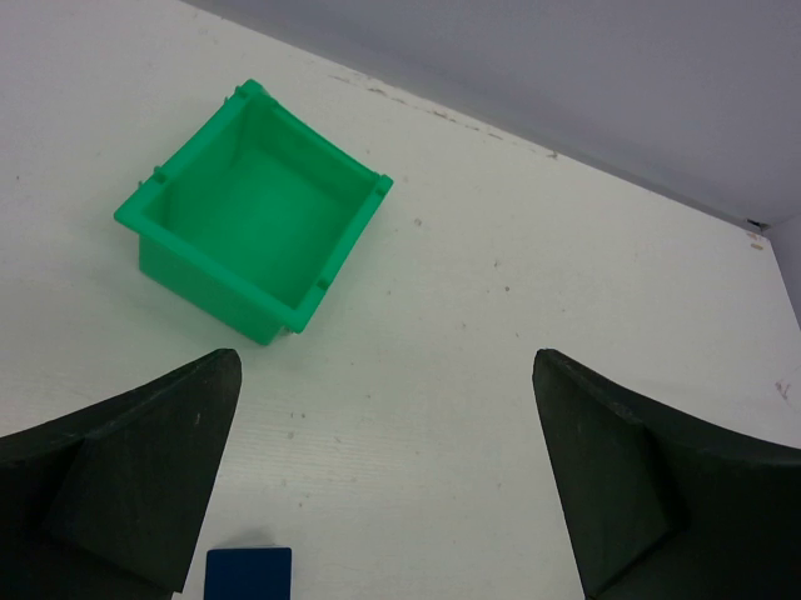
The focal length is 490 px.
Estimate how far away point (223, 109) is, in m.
0.322
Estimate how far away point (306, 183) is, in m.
0.418
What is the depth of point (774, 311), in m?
0.708
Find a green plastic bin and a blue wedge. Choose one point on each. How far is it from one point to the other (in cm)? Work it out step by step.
Green plastic bin: pixel (257, 213), depth ≈ 39.1 cm
Blue wedge: pixel (248, 571), depth ≈ 27.8 cm
Difference in the image plane ≈ 22.9 cm
Depth difference = 39.1 - 27.8 = 11.3 cm
Straight-line distance = sqrt(difference in the image plane^2 + depth difference^2) = sqrt(22.9^2 + 11.3^2) = 25.5 cm
